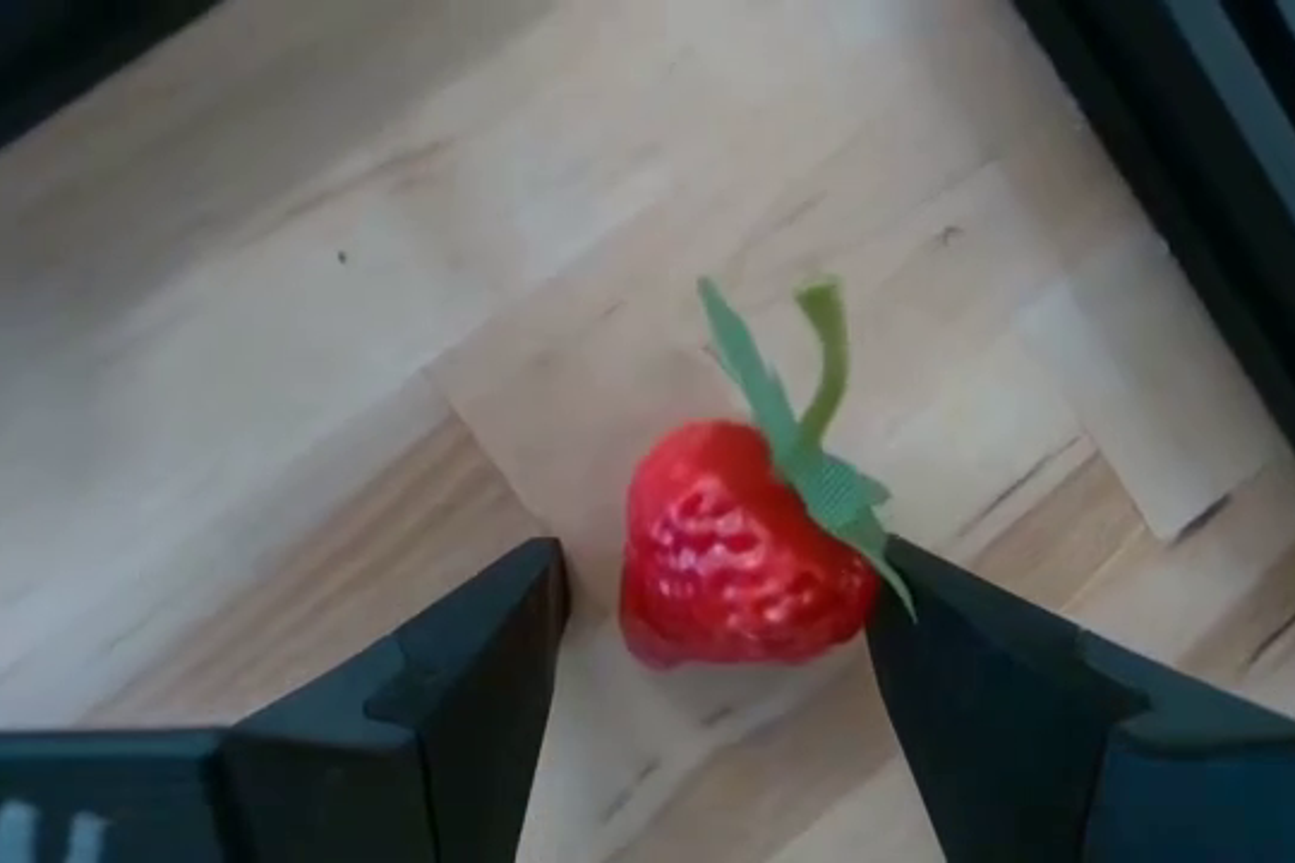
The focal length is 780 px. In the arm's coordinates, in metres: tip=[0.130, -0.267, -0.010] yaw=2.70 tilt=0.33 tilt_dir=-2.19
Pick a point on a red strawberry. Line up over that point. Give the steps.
Red strawberry: pixel (747, 547)
Where the gripper would land: (712, 567)
Offset right in the image ≈ 0.001 m
Offset up in the image ≈ 0.006 m
Image right, in the arm's axes = (cos(yaw), sin(yaw)) = (cos(2.70), sin(2.70)) = (-0.904, 0.427)
Image up, in the arm's axes = (-sin(yaw), cos(yaw)) = (-0.427, -0.904)
Move = offset right × image right + offset up × image up = 0.001 × (-0.904, 0.427) + 0.006 × (-0.427, -0.904) = (-0.003, -0.005) m
Target = tip + move = (0.130, -0.267) + (-0.003, -0.005) = (0.127, -0.272) m
Distance to move = √((-0.003)² + (-0.005)²) = 0.006 m
Lined up already (within 0.02 m)? 0.006 < 0.02, so yes
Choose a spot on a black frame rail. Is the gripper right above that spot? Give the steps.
Black frame rail: pixel (1207, 169)
Where the gripper would land: (712, 567)
Offset right in the image ≈ 0.067 m
Offset up in the image ≈ 0.056 m
Image right, in the arm's axes = (cos(yaw), sin(yaw)) = (cos(2.70), sin(2.70)) = (-0.904, 0.427)
Image up, in the arm's axes = (-sin(yaw), cos(yaw)) = (-0.427, -0.904)
Move = offset right × image right + offset up × image up = 0.067 × (-0.904, 0.427) + 0.056 × (-0.427, -0.904) = (-0.084, -0.022) m
Target = tip + move = (0.130, -0.267) + (-0.084, -0.022) = (0.046, -0.289) m
Distance to move = √((-0.084)² + (-0.022)²) = 0.087 m
Lined up (within 0.02 m)? 0.087 ≥ 0.02, so no
